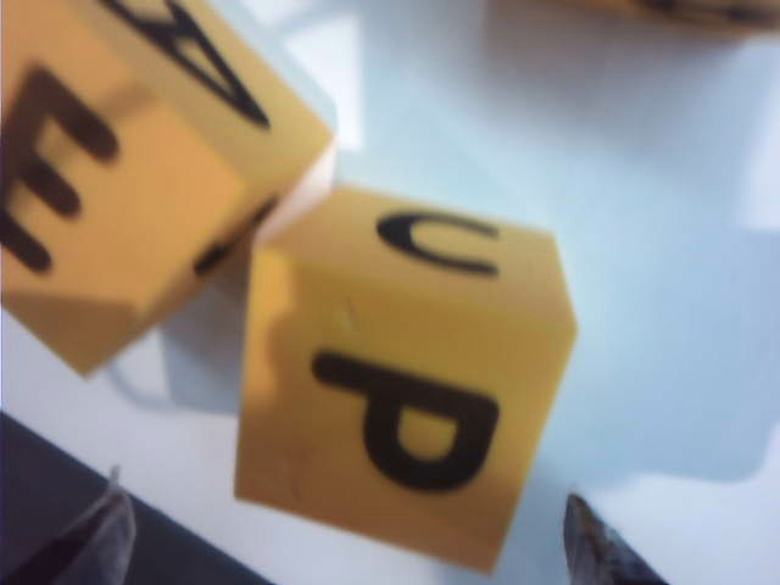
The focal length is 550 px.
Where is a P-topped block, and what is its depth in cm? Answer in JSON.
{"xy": [410, 326], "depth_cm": 8.8}
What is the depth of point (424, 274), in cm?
9.1
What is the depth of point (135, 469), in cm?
17.9
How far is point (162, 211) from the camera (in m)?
0.088
